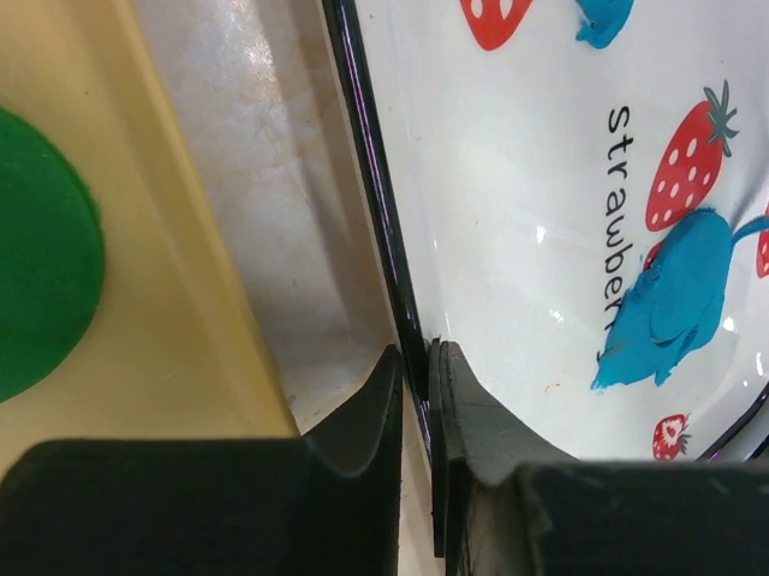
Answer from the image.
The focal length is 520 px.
If the blue dough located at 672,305 stays put, which way does the strawberry tray located at 548,144 go to reach it, right or left?
(A) right
(B) left
A
Camera-relative depth: does the blue dough move closer or farther to get to the strawberry tray located at 548,144?
(A) farther
(B) closer
B
which direction does the yellow tray located at 166,375 need to go to line up with the gripper, right or left as seen in the picture?
(A) right
(B) left
A
